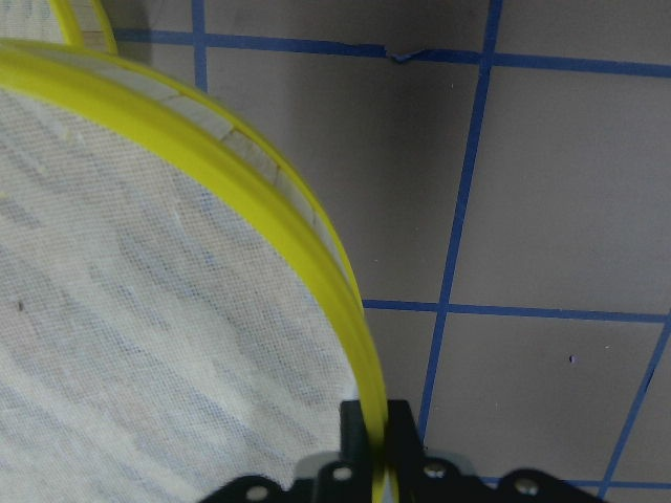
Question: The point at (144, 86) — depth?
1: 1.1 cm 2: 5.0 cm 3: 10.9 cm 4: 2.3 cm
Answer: 3

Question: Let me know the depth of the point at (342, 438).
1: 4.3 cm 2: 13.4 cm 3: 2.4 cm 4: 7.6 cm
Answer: 2

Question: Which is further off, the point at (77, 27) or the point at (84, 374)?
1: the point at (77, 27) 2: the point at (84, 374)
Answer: 1

